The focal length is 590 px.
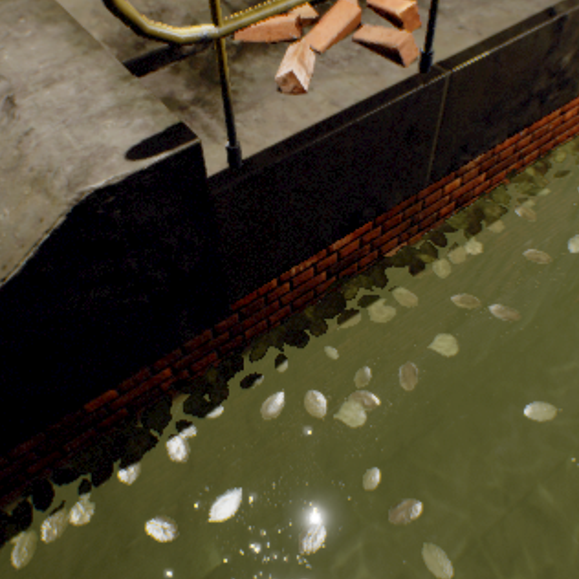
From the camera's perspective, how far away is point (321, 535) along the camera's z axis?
2.58m

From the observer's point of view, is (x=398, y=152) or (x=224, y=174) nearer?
(x=224, y=174)

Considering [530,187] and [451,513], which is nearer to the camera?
[530,187]

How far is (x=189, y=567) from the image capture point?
16.2ft

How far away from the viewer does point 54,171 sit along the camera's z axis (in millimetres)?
1833

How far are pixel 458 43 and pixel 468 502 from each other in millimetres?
4877

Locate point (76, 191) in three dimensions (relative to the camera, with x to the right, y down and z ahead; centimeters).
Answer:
(-65, -31, 176)

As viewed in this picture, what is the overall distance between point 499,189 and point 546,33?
114cm

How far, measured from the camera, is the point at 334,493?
5.71 m

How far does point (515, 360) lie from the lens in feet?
22.0

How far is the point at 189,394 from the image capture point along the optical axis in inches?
122

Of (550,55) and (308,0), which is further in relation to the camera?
(550,55)

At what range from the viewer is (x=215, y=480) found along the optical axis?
4088mm

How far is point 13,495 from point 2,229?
1.45 m

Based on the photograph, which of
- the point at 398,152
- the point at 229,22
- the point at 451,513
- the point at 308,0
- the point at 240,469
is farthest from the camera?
the point at 451,513

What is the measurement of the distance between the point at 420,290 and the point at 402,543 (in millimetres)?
3002

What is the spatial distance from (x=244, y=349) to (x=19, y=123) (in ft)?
5.26

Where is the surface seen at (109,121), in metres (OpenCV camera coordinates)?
(-0.62, -0.58, 1.95)

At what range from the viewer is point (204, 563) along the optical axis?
5112 mm

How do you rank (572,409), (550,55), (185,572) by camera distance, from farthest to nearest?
1. (572,409)
2. (185,572)
3. (550,55)

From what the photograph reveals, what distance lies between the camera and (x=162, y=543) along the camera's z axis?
13.9 ft

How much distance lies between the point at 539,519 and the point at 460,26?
526cm

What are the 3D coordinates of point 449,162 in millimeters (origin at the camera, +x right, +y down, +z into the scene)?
(839, -682, 3059)
